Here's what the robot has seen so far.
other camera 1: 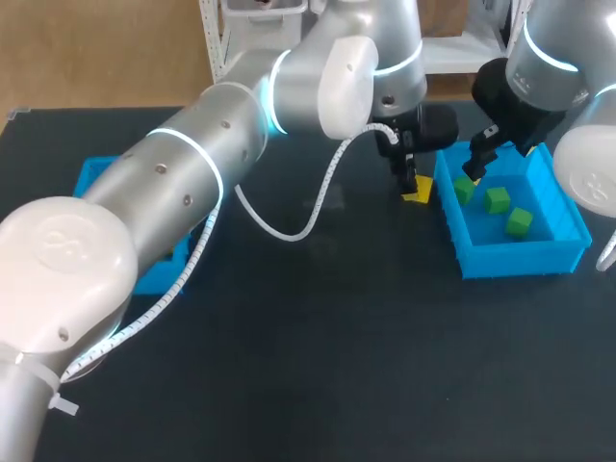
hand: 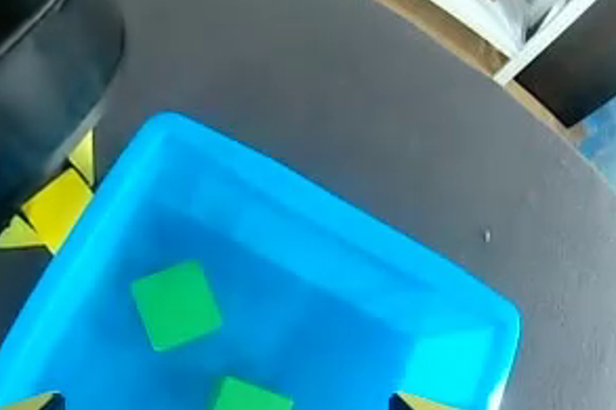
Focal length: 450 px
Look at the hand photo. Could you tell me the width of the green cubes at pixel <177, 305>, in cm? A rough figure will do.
Around 3 cm across.
